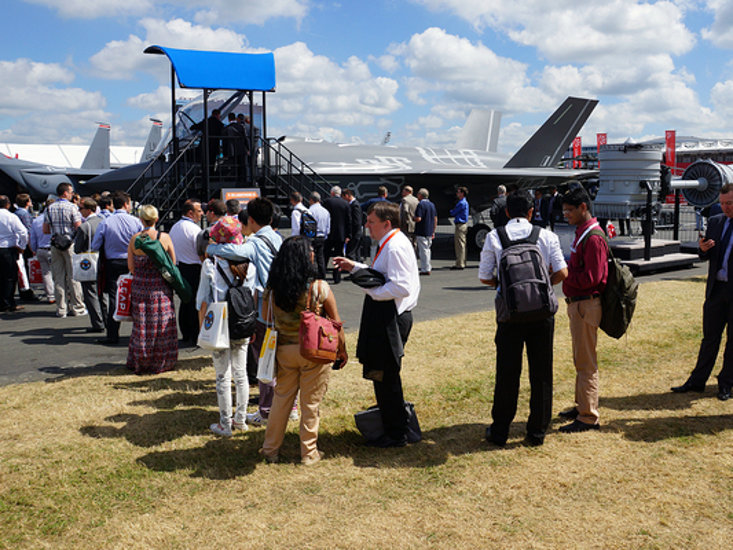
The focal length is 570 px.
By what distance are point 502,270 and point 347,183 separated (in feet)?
47.1

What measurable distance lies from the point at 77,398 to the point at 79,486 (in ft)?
6.02

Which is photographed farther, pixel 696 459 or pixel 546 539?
pixel 696 459

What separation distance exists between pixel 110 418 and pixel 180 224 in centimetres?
263

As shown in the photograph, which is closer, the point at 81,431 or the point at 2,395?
the point at 81,431

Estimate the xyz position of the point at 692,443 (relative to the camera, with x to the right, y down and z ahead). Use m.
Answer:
(2.45, 1.27, 4.21)

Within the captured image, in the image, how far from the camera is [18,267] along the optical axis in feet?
33.2

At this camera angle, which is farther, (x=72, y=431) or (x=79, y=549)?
(x=72, y=431)

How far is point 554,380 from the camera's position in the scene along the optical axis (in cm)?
575

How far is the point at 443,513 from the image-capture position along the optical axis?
3.34 meters

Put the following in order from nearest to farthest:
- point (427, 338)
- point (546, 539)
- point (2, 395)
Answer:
point (546, 539) < point (2, 395) < point (427, 338)

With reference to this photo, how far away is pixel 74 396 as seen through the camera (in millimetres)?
5412

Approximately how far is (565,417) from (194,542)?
124 inches

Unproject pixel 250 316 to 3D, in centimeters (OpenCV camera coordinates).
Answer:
(-88, 32, 436)

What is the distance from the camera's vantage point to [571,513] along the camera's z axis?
330 centimetres

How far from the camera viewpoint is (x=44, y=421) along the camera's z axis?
482 cm

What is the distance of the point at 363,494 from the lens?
141 inches

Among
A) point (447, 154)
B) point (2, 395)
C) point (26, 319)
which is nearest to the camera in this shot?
point (2, 395)

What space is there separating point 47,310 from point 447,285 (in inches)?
285

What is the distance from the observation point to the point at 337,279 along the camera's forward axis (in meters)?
11.9

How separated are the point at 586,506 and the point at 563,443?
933 millimetres

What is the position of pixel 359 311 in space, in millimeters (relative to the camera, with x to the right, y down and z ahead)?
(-107, 582, 9092)

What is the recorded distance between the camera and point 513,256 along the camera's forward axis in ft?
12.5
